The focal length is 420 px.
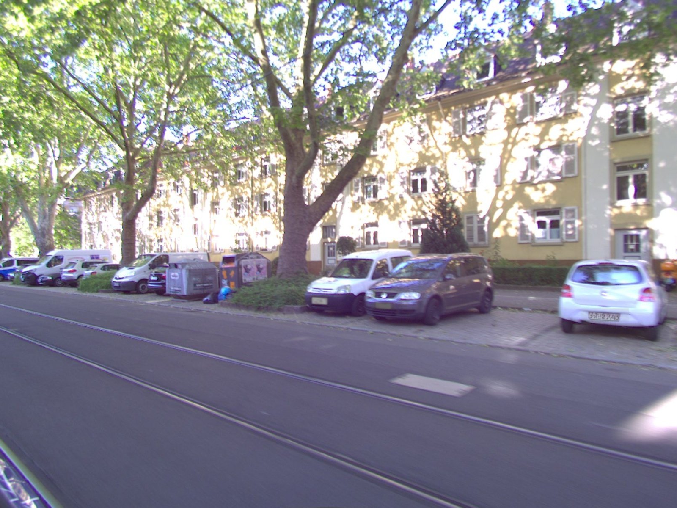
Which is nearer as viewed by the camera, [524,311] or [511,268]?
[524,311]

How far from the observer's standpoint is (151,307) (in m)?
14.6

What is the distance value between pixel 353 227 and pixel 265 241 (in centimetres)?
962

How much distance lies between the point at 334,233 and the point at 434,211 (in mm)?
9555

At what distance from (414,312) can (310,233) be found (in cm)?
644

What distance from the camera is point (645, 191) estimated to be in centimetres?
2181

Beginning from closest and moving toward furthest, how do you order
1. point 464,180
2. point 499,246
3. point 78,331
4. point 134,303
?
point 78,331
point 134,303
point 499,246
point 464,180

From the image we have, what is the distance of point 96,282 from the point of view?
21397 mm

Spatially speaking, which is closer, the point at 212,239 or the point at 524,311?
the point at 524,311

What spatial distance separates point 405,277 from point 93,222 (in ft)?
186

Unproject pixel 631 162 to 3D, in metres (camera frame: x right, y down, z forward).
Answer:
(13.13, -3.98, 19.16)

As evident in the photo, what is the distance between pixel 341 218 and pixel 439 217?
893cm

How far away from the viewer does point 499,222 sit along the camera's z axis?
859 inches

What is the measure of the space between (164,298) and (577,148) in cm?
1954

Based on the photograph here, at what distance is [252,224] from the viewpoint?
34.6m

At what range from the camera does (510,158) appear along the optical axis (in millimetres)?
21451

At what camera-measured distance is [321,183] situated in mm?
29440

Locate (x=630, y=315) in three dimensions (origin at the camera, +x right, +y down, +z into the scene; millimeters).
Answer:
(5267, 1079, 7710)

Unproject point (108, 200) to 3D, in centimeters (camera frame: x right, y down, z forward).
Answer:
(-2873, -646, 5212)

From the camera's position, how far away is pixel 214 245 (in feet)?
126

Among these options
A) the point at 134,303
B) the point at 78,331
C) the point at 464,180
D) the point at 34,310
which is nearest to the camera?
the point at 78,331

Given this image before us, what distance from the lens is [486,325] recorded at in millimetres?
9412

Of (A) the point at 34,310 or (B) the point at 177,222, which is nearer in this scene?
(A) the point at 34,310
